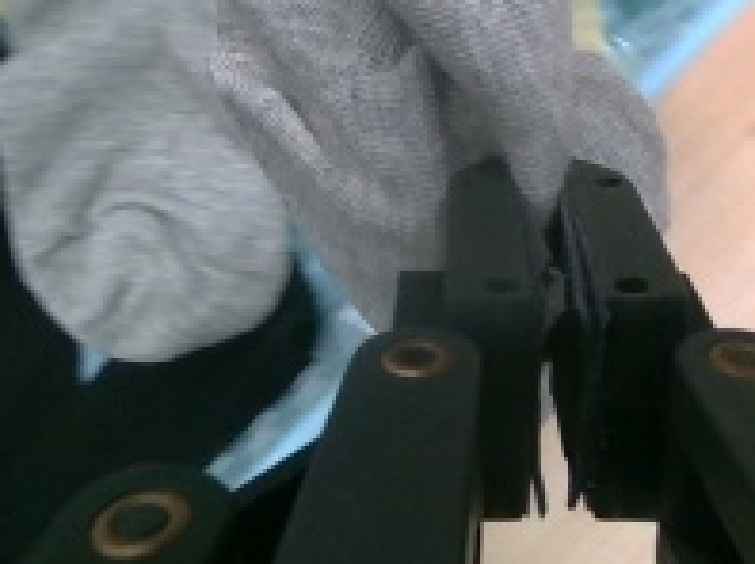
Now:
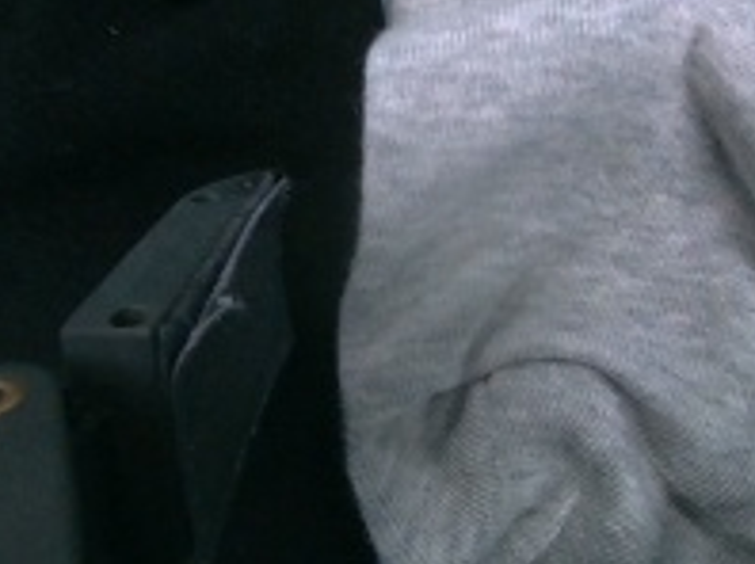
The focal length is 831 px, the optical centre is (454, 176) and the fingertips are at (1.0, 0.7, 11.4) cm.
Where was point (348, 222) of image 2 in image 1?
out of view
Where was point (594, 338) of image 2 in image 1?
[139, 192]
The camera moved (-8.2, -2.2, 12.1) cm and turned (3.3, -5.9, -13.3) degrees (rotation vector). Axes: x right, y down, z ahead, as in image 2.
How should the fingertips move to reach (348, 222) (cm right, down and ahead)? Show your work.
Match in image 1: out of view, so can't triangulate
Depth ≈ 11.7 cm
Right of the camera = (x - centre x) * depth / focal length = (348 - 454) * 11.7 / 831 = -1.5 cm
Down from the camera = (y - centre y) * depth / focal length = (222 - 176) * 11.7 / 831 = 0.6 cm
From the fingertips = (right, down, depth) - fingertips = (-1.5, 0.6, 11.7) - (1.0, 0.7, 11.4) = (-2.5, -0.1, 0.3) cm
Between the fingers? maybe
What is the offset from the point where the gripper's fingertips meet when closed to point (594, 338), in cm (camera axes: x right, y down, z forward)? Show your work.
Match in image 1: (139, 192)
Lens distortion: small
Without the rotation = (139, 192) rotated by (-3.3, 5.9, 13.3) degrees = (232, 177)
Shift in x = 232 - 594 = -362 px
Pixels from centre = 232 - 454 = -222 px
Depth = (focal length * move right - pixels from centre * move ahead) / shift = (831 * (-8.2) - (-222) * 12.1) / (-362) = (-6814.2 - (-2686.2)) / (-362) = -4128 / (-362) = 11.4 cm
Right of the camera = (x - centre x) * depth / focal length = (594 - 454) * 11.4 / 831 = 1.9 cm
Down from the camera = (y - centre y) * depth / focal length = (338 - 176) * 11.4 / 831 = 2.2 cm
From the fingertips = (right, down, depth) - fingertips = (1.9, 2.2, 11.4) - (1.0, 0.7, 11.4) = (0.9, 1.5, 0.0) cm
Between the fingers? maybe
